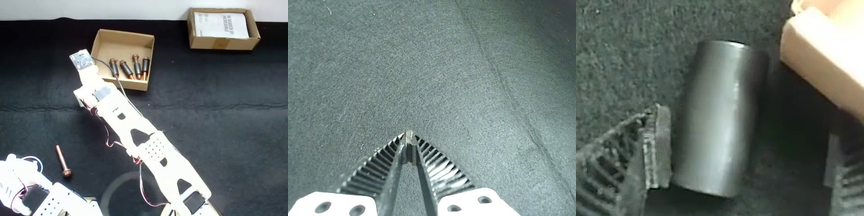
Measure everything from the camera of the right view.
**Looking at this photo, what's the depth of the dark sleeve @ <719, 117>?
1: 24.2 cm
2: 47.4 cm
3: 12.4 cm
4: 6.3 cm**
3

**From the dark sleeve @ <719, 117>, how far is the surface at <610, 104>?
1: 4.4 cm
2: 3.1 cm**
2

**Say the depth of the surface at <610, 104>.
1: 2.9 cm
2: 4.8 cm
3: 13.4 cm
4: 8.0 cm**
3

